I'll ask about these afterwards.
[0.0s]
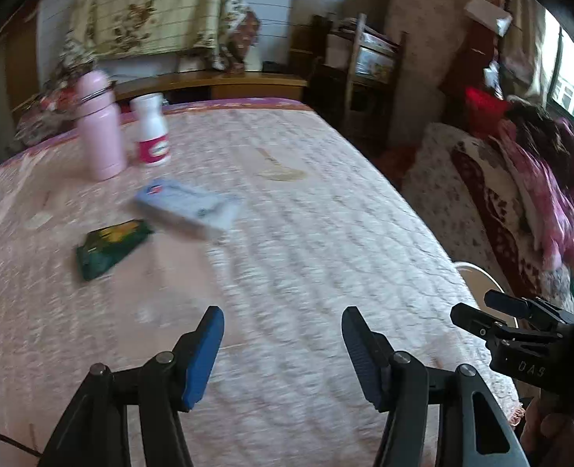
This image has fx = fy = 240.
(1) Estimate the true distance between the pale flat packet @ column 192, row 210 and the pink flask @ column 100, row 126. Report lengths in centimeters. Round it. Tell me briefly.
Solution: Approximately 20 cm.
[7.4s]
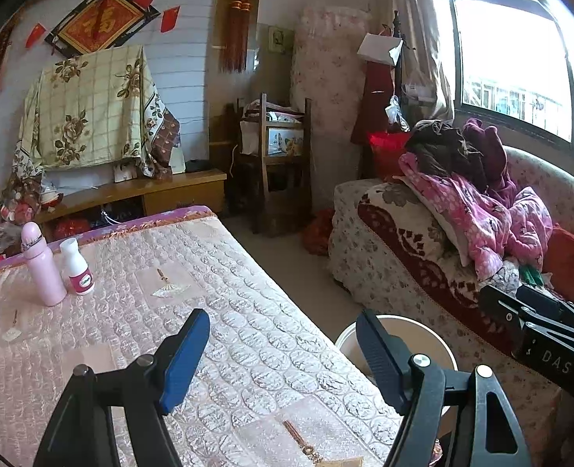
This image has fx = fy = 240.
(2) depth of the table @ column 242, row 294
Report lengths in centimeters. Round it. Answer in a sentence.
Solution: It's 40 cm away.
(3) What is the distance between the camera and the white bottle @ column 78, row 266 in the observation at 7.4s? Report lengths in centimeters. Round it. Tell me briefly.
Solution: Close to 32 cm.
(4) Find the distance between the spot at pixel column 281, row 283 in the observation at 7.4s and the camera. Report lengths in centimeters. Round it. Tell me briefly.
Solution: 116 cm from the camera.
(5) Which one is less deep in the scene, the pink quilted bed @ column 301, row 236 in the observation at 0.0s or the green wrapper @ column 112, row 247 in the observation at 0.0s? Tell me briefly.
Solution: Going with the green wrapper.
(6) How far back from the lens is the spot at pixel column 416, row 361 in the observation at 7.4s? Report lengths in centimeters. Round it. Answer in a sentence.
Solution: Its depth is about 7 cm.
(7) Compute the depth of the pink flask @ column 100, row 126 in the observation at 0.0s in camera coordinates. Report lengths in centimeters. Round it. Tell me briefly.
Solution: 23 cm or so.
